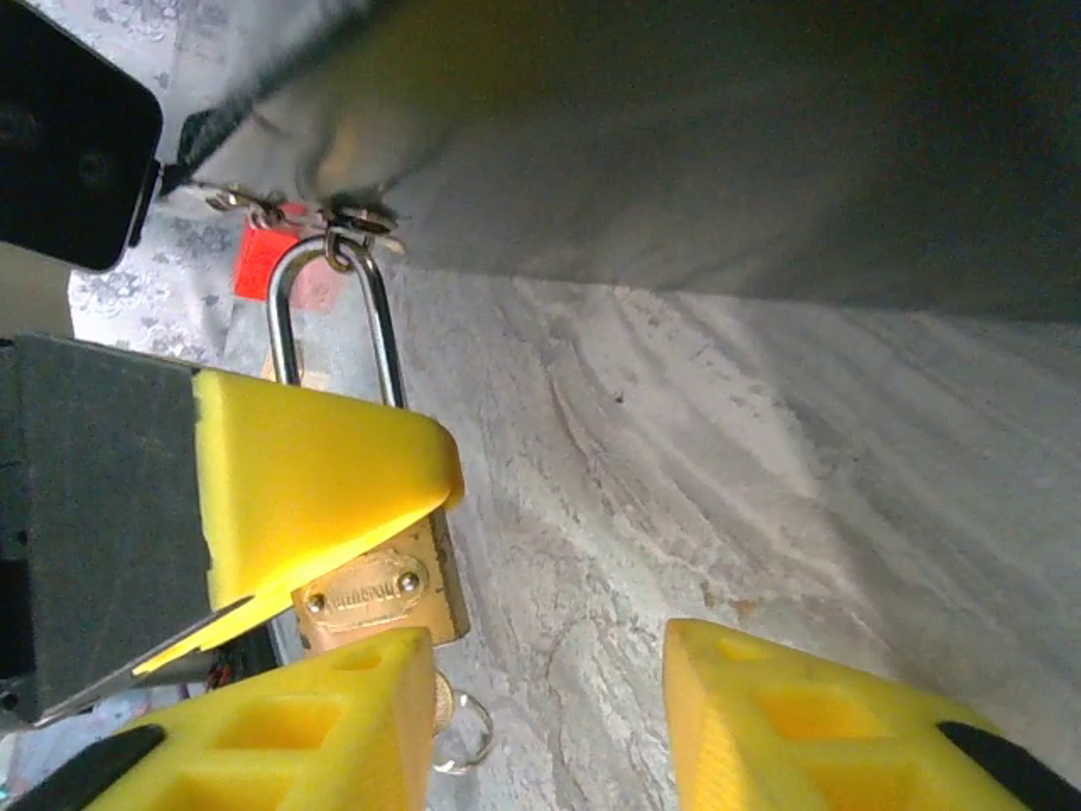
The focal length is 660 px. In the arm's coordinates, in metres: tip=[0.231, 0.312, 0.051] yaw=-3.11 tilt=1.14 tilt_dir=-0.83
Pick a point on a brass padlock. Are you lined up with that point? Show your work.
Brass padlock: at (402, 583)
Spot straight below the gripper: (715, 647)
Gap right in the picture ≈ -0.027 m
Gap up in the picture ≈ 0.011 m
Picture right, in the arm's axes = (cos(yaw), sin(yaw)) = (cos(-3.11), sin(-3.11)) = (-1.000, -0.032)
Picture up, in the arm's axes = (-sin(yaw), cos(yaw)) = (0.032, -1.000)
Move = gap right × picture right + gap up × picture up = -0.027 × (-1.000, -0.032) + 0.011 × (0.032, -1.000) = (0.027, -0.010) m
Goal = tip + move = (0.231, 0.312) + (0.027, -0.010) = (0.258, 0.302) m
Length of the move = √(0.027² + (-0.010)²) = 0.029 m
Lined up (within 0.02 m)? 0.029 ≥ 0.02, so no
